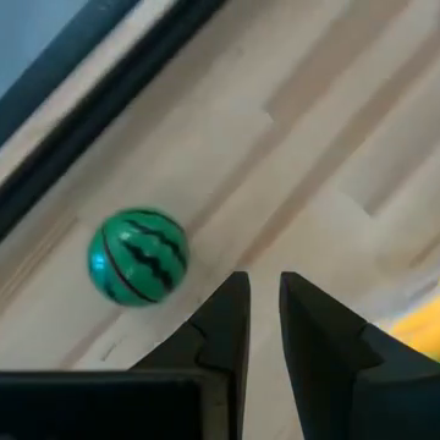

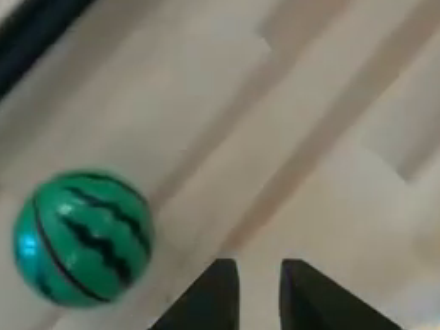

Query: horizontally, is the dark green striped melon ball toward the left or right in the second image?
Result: left
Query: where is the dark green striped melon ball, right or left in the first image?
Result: left
